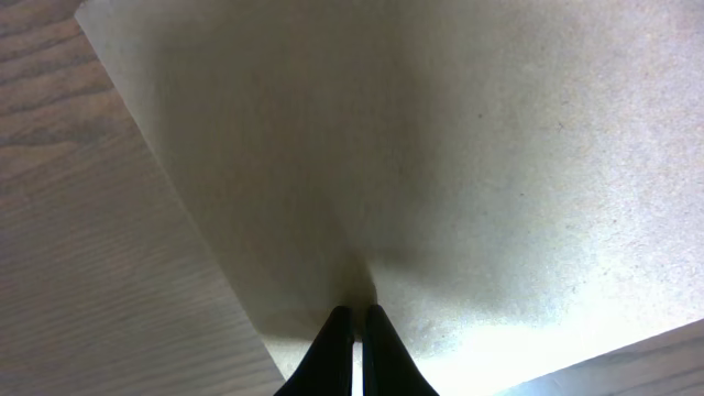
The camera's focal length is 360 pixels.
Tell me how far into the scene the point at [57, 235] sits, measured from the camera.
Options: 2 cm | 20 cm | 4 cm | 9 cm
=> 20 cm
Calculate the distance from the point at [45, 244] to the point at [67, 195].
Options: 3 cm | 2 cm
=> 3 cm
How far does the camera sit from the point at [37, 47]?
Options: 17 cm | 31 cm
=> 17 cm
